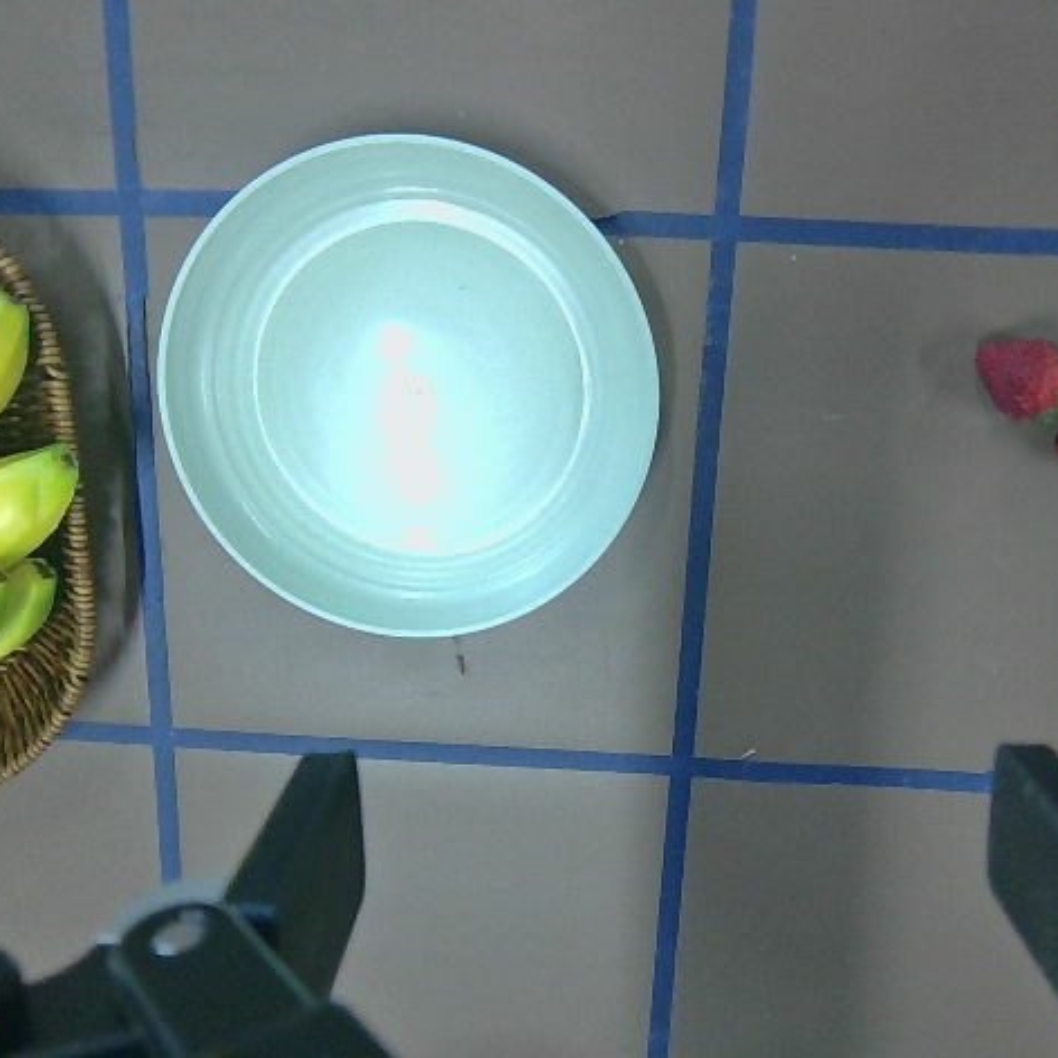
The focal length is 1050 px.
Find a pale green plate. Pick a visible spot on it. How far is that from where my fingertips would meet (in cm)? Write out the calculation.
Where the fingertips would meet: pixel (674, 771), depth ≈ 15.9 cm
Pale green plate: pixel (411, 379), depth ≈ 42.7 cm
Ahead = object depth - fingertip depth = 42.7 - 15.9 = 26.8 cm
Right of the fingertips ≈ -8.8 cm
Down from the fingertips ≈ -9.4 cm
Distance = sqrt(ahead^2 + right^2 + down^2) = sqrt(26.8^2 + (-8.8)^2 + (-9.4)^2) = 29.7 cm
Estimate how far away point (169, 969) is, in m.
0.09
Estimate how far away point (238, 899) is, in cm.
11.0
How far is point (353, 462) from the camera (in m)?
0.44
